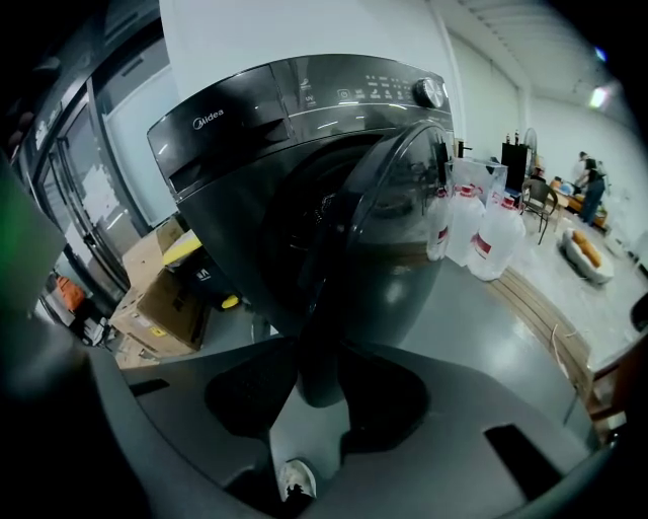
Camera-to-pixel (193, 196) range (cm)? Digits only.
17.8
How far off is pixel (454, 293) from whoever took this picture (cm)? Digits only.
62.4
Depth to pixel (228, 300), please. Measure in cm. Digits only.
94.7
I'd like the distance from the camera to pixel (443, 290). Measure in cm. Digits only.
65.4
